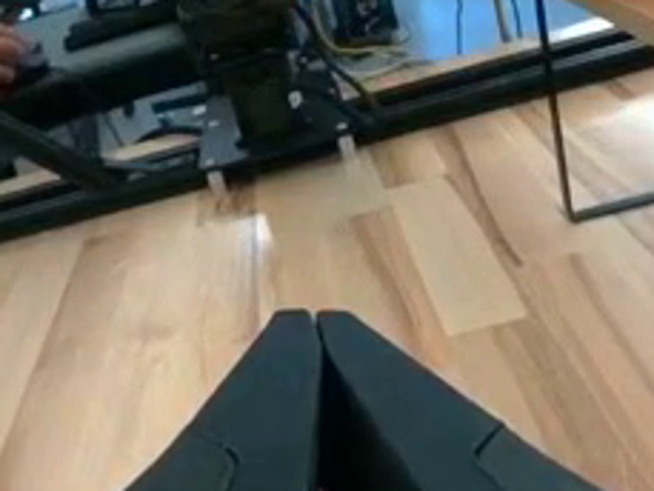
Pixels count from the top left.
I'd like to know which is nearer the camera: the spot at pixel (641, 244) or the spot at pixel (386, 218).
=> the spot at pixel (641, 244)
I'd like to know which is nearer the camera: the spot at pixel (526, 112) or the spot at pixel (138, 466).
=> the spot at pixel (138, 466)
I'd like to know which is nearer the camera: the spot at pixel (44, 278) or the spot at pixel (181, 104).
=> the spot at pixel (44, 278)
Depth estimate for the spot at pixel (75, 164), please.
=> around 739 mm
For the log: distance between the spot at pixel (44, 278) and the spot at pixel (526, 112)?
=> around 385 mm
